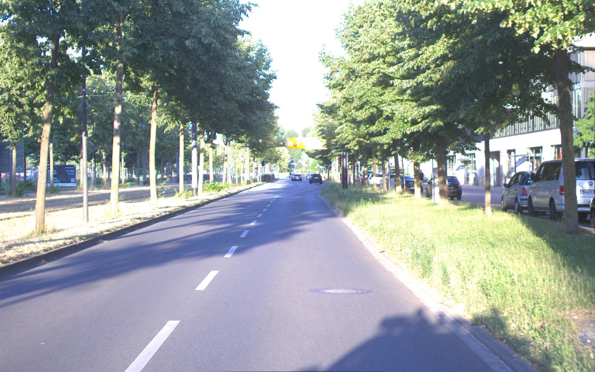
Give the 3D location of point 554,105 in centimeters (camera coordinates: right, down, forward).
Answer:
(630, -185, 2586)

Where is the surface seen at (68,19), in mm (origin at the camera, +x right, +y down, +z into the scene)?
(-4837, -3448, 22588)

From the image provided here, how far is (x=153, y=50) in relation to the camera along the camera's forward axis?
113ft

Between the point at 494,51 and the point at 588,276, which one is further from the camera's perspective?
the point at 494,51

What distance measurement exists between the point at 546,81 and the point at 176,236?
10273 mm

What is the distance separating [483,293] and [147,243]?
12105 mm

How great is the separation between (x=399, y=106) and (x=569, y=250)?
2105 centimetres

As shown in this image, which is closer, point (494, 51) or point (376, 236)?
point (494, 51)

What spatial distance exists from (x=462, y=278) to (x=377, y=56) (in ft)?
93.3

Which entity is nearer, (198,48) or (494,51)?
(494,51)

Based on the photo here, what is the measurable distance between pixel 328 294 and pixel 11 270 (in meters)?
4.96

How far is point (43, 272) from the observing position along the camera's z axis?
16.5 m

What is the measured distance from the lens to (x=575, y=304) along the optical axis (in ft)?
37.1

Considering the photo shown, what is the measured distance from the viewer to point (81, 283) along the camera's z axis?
15.0m

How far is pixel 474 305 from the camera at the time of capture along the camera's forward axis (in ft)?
38.4

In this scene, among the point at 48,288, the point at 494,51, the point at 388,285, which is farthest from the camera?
the point at 494,51

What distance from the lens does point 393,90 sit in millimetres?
43319

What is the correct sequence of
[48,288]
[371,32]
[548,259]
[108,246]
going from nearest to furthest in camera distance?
[48,288] < [548,259] < [108,246] < [371,32]

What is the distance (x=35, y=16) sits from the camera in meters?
21.9

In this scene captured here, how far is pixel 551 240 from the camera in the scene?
22.4 metres

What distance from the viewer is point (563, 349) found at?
341 inches

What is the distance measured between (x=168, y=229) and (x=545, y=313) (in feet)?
61.6

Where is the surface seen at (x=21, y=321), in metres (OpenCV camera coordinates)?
(-2.85, 1.44, 11.05)
